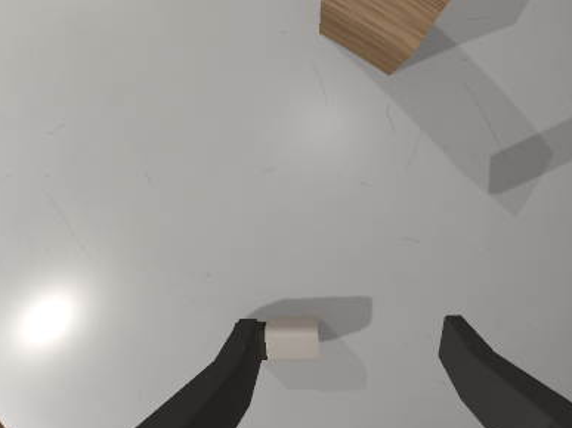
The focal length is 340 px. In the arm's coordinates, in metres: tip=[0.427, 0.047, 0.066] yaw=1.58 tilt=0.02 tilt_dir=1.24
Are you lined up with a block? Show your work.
Block: at (383, 5)
Spot straight below the gripper: (339, 272)
Error right in the picture ≈ 0.013 m
Error up in the picture ≈ 0.118 m
Picture right, in the arm's axes = (cos(yaw), sin(yaw)) = (cos(1.58), sin(1.58)) = (-0.009, 1.000)
Picture up, in the arm's axes = (-sin(yaw), cos(yaw)) = (-1.000, -0.009)
Move = error right × picture right + error up × picture up = 0.013 × (-0.009, 1.000) + 0.118 × (-1.000, -0.009) = (-0.118, 0.012) m
New position = tip + move = (0.427, 0.047) + (-0.118, 0.012) = (0.309, 0.059) m
Distance to move = √((-0.118)² + 0.012²) = 0.119 m
Lined up (within 0.02 m)? 0.119 ≥ 0.02, so no
